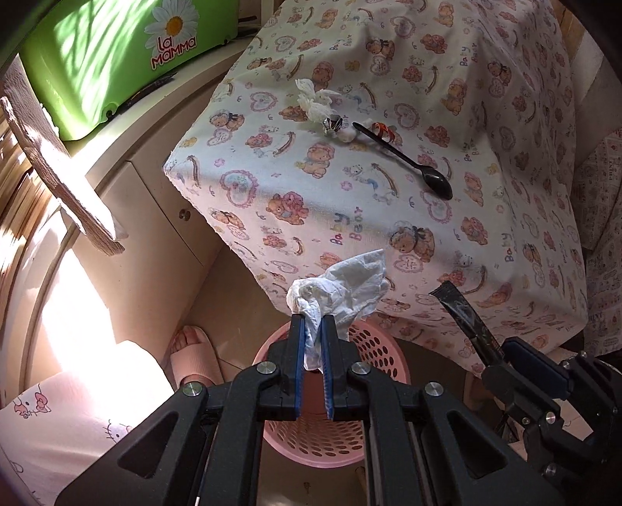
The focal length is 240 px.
farther object (pixel (x=371, y=224) | pixel (x=449, y=129)):
pixel (x=449, y=129)
depth at pixel (x=169, y=86):
0.228 m
depth reading for pixel (x=228, y=111):
0.210 m
pixel (x=467, y=362) or pixel (x=371, y=279) farther away:
pixel (x=467, y=362)
pixel (x=292, y=410) distance from viewpoint:
0.065 m
distance from pixel (x=449, y=129) to pixel (x=467, y=362):
0.386 m
spatial distance pixel (x=228, y=111) to pixel (x=371, y=224):
0.192 m
